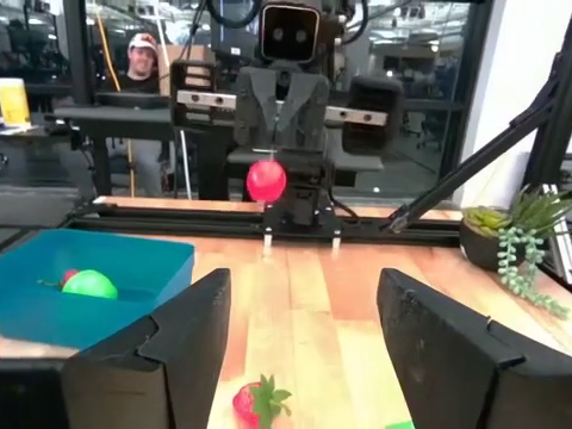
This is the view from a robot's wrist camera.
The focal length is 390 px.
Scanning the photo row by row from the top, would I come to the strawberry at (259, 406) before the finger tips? No.
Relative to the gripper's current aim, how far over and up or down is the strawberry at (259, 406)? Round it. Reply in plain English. To aim the arm at the strawberry at (259, 406), jog it 0.02 m left and 0.17 m down.
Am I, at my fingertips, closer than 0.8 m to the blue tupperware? Yes
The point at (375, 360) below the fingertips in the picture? Yes.
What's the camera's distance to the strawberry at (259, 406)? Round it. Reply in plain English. The camera depth at the strawberry at (259, 406) is 0.28 m.
